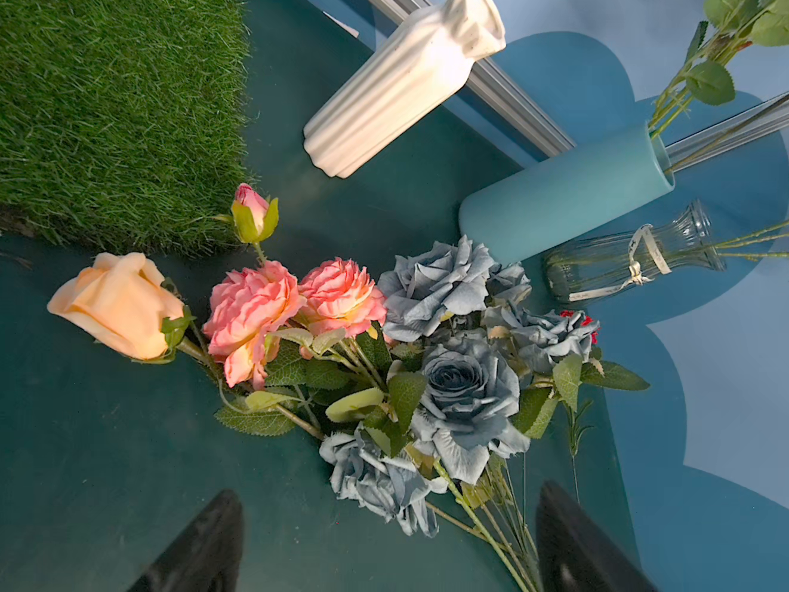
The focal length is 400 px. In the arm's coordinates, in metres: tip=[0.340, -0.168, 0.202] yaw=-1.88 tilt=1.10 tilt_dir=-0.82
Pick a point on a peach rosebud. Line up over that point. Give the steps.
Peach rosebud: at (115, 303)
Spot straight below the gripper: (154, 470)
Error right in the image: about -0.043 m
Error up in the image: about 0.069 m
Image right, in the arm's axes = (cos(yaw), sin(yaw)) = (cos(-1.88), sin(-1.88)) = (-0.304, -0.953)
Image up, in the arm's axes = (-sin(yaw), cos(yaw)) = (0.953, -0.304)
Move = error right * image right + error up * image up = -0.043 * (-0.304, -0.953) + 0.069 * (0.953, -0.304) = (0.079, 0.020) m
New position = tip + move = (0.340, -0.168) + (0.079, 0.020) = (0.419, -0.148) m
Distance to move = sqrt(0.079^2 + 0.020^2) = 0.081 m
Already lined up (within 0.02 m)? 0.081 >= 0.02, so no
